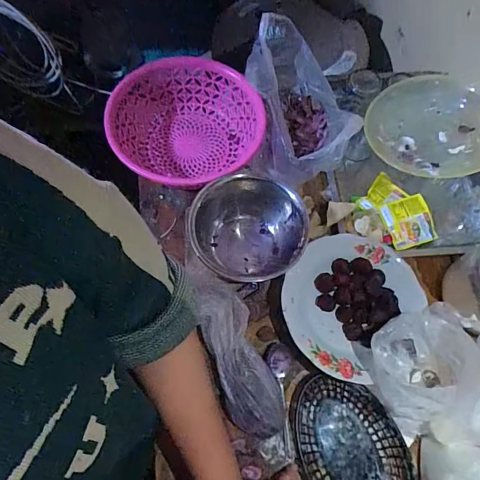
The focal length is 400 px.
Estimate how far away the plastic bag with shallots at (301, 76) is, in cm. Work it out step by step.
Endpoints: (292, 21), (293, 188)
True size ≈ 28.8 cm
Size in pixels = √((293 − 292)² + (188 − 21)²) = 167 px
Distance = focal length × true size ÷ size in pixels = 400 × 28.8 ÷ 167 = 69.0 cm
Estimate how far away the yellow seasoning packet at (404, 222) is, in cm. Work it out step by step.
Endpoints: (399, 198), (415, 247)
True size ≈ 8.8 cm
Size in pixels = √((415 − 399)² + (247 − 198)²) = 52 px
Distance = focal length × true size ÷ size in pixels = 400 × 8.8 ÷ 52 = 67.7 cm
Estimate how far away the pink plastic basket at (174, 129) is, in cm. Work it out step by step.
Endpoints: (103, 121), (265, 121)
True size ≈ 29.5 cm
Size in pixels = 265 − 103 = 162 px
Distance = focal length × true size ÷ size in pixels = 400 × 29.5 ÷ 162 = 72.8 cm
